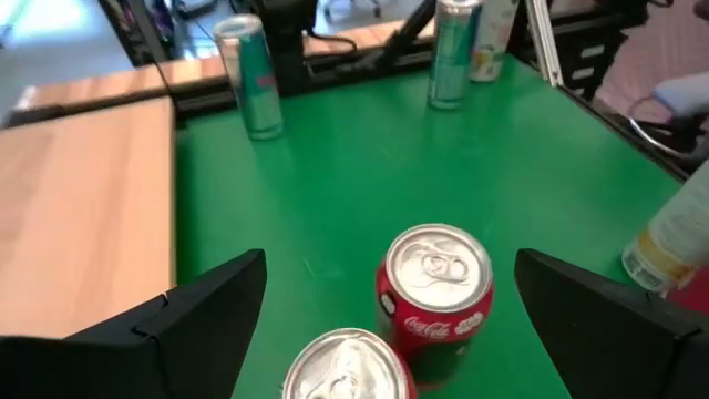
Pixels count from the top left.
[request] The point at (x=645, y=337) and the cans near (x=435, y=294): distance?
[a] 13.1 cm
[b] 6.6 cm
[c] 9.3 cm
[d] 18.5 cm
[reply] a
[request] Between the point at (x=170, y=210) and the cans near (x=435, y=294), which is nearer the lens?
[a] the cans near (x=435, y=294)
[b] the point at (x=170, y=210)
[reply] a
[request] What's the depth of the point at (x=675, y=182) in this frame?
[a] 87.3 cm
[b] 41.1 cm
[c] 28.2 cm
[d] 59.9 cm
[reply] b
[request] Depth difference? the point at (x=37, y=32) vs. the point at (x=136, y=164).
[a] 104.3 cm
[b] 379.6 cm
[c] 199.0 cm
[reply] c
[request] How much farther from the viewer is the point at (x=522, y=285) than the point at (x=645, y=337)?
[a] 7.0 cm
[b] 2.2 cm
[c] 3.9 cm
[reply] c
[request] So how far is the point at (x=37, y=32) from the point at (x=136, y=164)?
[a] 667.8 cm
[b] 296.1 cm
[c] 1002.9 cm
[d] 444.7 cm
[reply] b
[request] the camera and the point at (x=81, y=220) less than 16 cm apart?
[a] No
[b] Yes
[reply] a
